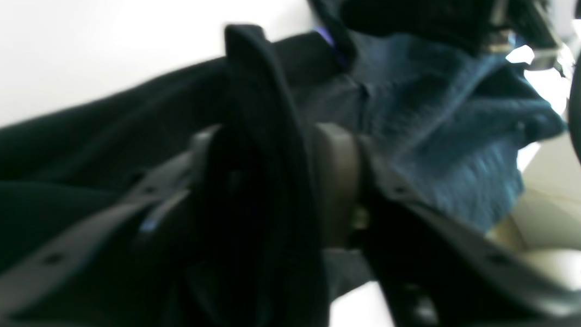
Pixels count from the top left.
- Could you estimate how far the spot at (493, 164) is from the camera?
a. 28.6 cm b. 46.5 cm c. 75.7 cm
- a.
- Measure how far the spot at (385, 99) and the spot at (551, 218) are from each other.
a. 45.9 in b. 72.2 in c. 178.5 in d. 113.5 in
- b.
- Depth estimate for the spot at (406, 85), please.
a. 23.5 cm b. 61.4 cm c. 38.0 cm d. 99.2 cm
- a.
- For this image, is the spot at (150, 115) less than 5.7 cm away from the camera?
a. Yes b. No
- b.
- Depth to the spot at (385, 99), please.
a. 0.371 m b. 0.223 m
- b.
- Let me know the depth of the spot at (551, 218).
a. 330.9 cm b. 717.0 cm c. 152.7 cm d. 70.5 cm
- c.
